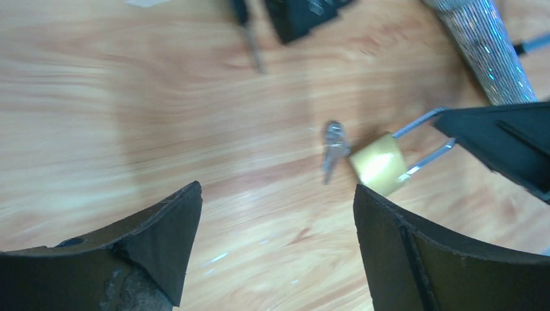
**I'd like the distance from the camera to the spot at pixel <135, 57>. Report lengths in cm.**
Around 17.6 cm.

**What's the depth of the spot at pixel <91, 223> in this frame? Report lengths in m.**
Maybe 0.179 m.

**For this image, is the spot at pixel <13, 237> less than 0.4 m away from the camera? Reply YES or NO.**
YES

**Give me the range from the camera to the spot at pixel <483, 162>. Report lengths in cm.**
Depth: 19.5 cm.

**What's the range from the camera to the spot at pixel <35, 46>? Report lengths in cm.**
Roughly 15.5 cm from the viewpoint.

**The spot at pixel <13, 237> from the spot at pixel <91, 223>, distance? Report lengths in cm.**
3.8 cm

